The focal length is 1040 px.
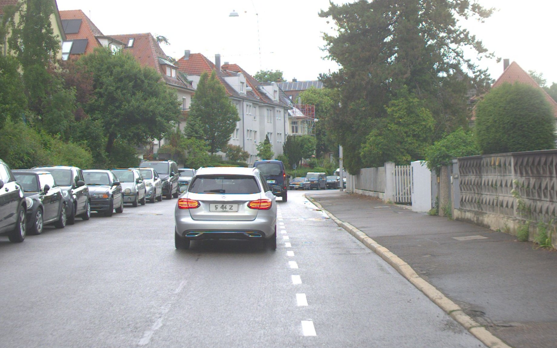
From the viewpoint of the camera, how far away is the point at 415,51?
150ft

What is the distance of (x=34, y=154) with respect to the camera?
38.1 m

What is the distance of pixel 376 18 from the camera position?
42625 millimetres

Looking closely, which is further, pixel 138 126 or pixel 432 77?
pixel 138 126

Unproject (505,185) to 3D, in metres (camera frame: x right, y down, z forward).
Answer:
(4.29, 0.21, 19.57)

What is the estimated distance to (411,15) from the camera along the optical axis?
49683 mm

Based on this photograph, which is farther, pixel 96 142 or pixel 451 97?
pixel 96 142

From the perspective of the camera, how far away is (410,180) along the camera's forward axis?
38182 millimetres

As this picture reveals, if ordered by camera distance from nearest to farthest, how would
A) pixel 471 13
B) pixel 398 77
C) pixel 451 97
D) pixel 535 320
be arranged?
pixel 535 320
pixel 398 77
pixel 471 13
pixel 451 97

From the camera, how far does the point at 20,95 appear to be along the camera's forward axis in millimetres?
34587

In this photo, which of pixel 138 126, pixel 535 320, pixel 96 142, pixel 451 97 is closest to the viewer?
pixel 535 320

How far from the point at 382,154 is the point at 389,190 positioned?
1562 millimetres

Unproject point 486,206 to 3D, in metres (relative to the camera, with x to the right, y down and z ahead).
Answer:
(4.35, 0.67, 21.68)

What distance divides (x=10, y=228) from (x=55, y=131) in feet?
92.4

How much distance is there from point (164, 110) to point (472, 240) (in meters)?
47.0

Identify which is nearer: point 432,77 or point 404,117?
point 404,117

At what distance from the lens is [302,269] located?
49.4 ft

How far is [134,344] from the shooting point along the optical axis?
8.91m

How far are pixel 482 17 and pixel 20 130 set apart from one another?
2108 centimetres

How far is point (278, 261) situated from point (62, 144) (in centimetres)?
3102

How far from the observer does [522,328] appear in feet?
30.4

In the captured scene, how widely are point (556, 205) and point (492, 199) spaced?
4.97 meters

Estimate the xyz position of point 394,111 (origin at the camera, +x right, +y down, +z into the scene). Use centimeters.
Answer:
(549, -292, 4899)
